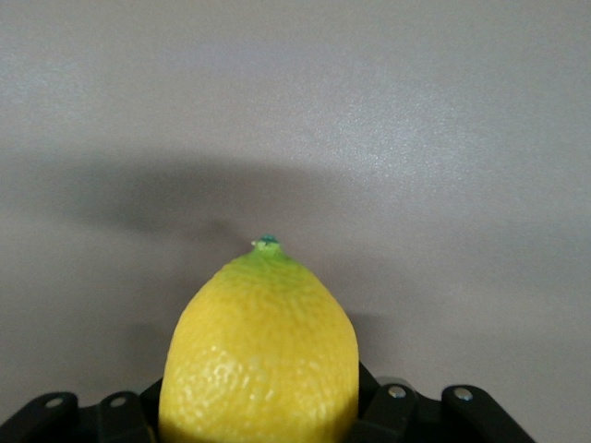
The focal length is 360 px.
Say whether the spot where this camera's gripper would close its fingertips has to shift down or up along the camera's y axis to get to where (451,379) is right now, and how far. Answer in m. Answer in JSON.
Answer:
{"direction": "down", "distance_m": 0.020}

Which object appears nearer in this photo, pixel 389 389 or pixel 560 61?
pixel 389 389

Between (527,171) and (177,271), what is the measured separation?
0.170m

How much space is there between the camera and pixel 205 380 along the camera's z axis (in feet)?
0.284

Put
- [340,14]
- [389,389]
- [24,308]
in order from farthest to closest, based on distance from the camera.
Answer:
[24,308] → [340,14] → [389,389]

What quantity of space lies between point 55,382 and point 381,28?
0.759 feet

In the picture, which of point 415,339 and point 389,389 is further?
point 415,339

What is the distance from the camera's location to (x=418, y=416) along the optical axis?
0.102 m

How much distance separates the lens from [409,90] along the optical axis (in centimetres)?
15.8

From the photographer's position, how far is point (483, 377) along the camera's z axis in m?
0.180

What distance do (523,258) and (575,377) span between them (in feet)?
0.229

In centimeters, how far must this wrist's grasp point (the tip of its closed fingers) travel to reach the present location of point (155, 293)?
6.4

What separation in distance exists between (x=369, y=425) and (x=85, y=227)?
5.91 inches

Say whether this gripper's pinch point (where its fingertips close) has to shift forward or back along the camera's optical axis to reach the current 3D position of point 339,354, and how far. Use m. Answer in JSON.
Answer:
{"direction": "back", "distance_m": 0.067}

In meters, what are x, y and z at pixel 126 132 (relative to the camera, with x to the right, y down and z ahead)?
(-0.078, -0.041, 0.161)

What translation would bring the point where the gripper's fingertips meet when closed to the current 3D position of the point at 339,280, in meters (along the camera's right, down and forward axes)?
(0.031, -0.032, 0.008)

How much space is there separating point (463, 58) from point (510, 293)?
0.369 feet

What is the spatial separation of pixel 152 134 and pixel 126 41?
0.041 m

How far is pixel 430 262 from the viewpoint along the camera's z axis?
0.170 meters

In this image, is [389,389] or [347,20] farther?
[347,20]

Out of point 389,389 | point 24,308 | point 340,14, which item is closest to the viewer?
point 389,389

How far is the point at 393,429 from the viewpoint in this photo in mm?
88

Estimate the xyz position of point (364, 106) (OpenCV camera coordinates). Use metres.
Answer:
(0.030, -0.052, 0.159)

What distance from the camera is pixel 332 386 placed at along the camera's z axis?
91 mm

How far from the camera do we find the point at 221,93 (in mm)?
158

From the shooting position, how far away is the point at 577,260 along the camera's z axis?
0.170m

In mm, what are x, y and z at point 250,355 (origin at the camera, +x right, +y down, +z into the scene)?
(-11, 32, 86)
